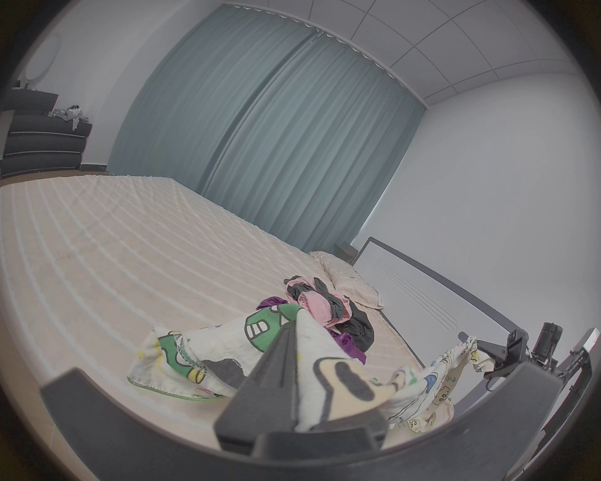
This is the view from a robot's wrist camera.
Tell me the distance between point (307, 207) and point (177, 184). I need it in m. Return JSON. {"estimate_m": 1.28}
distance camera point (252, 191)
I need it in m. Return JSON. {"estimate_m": 1.60}
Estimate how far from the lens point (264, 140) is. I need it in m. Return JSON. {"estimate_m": 1.47}
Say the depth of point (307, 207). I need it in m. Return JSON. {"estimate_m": 1.73}
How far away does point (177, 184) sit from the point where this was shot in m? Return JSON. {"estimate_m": 1.16}
